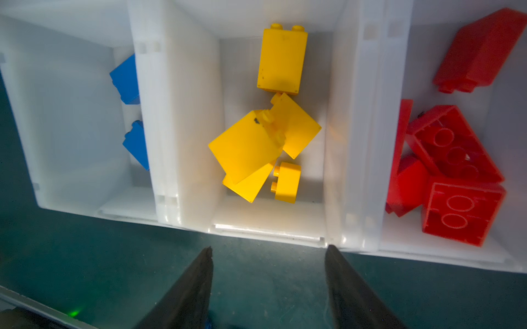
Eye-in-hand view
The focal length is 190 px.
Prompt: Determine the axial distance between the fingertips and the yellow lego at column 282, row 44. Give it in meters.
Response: 0.088 m

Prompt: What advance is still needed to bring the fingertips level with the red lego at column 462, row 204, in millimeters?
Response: 32 mm

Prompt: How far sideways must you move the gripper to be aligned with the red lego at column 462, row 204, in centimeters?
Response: right 13.2 cm

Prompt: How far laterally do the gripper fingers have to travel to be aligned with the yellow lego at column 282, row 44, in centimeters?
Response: right 1.5 cm

